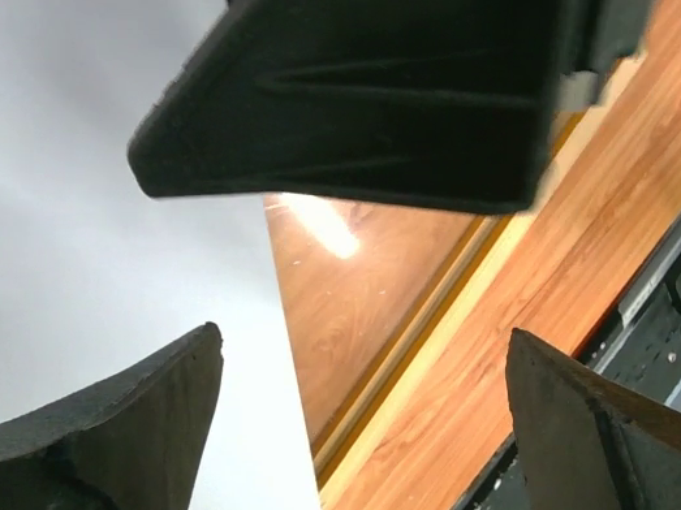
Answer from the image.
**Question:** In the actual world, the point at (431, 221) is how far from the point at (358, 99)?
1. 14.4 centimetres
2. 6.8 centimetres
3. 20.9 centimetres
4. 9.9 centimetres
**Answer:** 3

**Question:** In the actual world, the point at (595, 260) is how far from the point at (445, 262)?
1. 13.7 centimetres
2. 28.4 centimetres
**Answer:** 1

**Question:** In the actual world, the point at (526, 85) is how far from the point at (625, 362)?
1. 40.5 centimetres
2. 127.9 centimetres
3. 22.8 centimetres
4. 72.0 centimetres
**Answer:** 1

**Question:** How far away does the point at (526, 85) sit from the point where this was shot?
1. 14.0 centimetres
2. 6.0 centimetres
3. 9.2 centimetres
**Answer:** 3

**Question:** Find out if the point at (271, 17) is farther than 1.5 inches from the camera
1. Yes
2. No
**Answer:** 1

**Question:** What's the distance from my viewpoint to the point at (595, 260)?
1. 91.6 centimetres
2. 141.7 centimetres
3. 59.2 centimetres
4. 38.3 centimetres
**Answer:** 4

